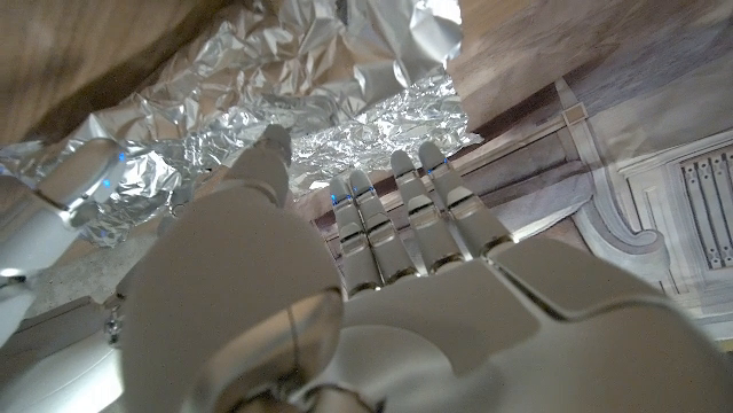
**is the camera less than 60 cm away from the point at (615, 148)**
yep

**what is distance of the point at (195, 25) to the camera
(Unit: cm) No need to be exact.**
Somewhere near 14 cm.

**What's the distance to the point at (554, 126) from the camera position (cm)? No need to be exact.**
43 cm from the camera.

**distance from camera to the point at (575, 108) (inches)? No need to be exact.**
The depth is 16 in.

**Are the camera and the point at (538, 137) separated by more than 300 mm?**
yep

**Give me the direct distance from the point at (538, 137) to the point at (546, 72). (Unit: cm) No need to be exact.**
Somewhere around 9 cm.

